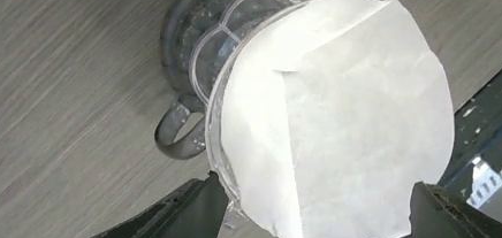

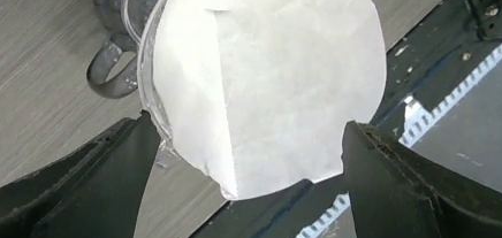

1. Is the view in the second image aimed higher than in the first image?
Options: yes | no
no
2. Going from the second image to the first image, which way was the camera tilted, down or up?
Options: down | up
up
